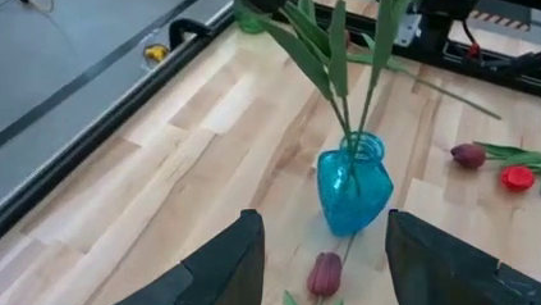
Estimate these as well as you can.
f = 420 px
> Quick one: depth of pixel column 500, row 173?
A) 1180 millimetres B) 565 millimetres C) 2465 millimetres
B
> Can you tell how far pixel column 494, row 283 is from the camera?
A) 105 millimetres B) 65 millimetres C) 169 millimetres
B
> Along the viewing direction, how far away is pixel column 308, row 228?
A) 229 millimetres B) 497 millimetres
B
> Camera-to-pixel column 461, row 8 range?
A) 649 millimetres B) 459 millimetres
A
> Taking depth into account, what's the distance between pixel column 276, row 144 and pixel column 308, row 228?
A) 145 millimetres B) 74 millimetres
A
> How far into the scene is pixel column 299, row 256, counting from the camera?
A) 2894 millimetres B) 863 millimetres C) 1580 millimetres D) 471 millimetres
D
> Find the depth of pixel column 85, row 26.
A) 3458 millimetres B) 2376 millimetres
B
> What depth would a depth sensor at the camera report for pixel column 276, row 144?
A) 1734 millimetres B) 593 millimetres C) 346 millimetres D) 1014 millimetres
B
